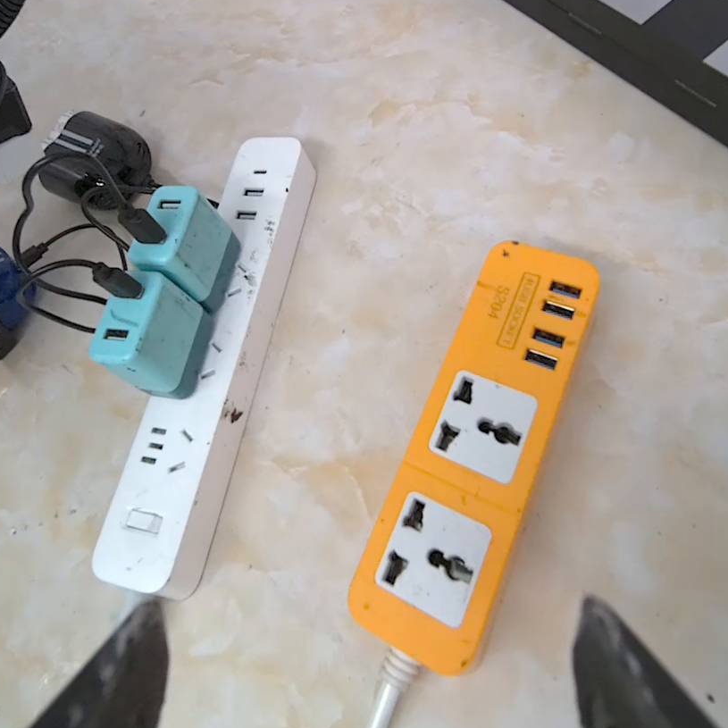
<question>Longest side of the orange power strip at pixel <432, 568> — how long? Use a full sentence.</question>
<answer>The real-world length of the orange power strip at pixel <432, 568> comes to approximately 15.8cm.</answer>
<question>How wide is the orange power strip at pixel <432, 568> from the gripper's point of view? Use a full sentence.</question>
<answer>For the orange power strip at pixel <432, 568>, the width is 4.9cm.</answer>
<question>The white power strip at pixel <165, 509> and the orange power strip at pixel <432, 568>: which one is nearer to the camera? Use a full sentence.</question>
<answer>For the white power strip at pixel <165, 509> versus the orange power strip at pixel <432, 568>, closer to the camera is the orange power strip.</answer>
